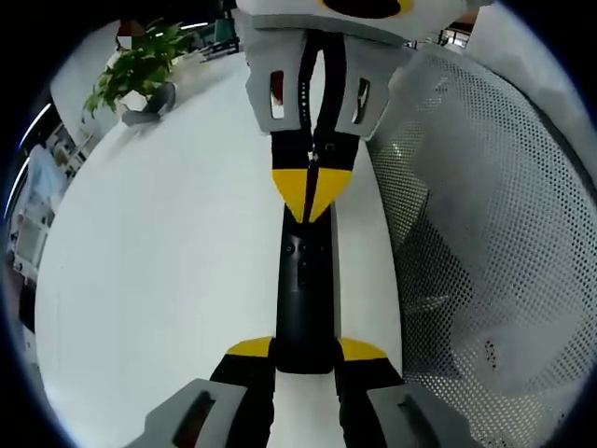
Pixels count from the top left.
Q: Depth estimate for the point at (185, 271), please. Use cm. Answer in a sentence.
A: Seen from the camera, the point at (185, 271) lies at a depth of 15.6 centimeters.
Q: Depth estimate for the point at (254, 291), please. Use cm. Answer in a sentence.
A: Seen from the camera, the point at (254, 291) lies at a depth of 14.8 centimeters.
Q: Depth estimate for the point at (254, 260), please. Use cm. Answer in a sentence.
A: Seen from the camera, the point at (254, 260) lies at a depth of 15.9 centimeters.
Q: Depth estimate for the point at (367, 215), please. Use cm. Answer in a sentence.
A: Seen from the camera, the point at (367, 215) lies at a depth of 17.4 centimeters.
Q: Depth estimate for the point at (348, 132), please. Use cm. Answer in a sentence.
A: Seen from the camera, the point at (348, 132) lies at a depth of 9.9 centimeters.
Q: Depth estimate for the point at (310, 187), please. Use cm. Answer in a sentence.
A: Seen from the camera, the point at (310, 187) lies at a depth of 12.9 centimeters.
